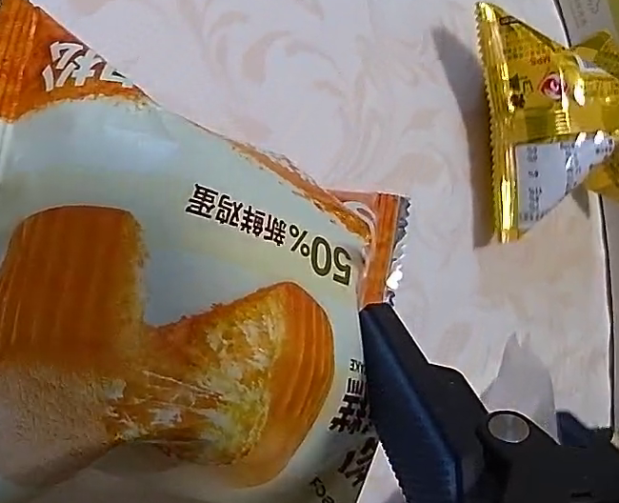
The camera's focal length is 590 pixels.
distant one of the point at (133, 22), the point at (46, 365) - the point at (133, 22)
camera range gap the point at (545, 337) over the point at (83, 487) - 122 mm
the point at (253, 344) vs the point at (195, 1) farther - the point at (195, 1)
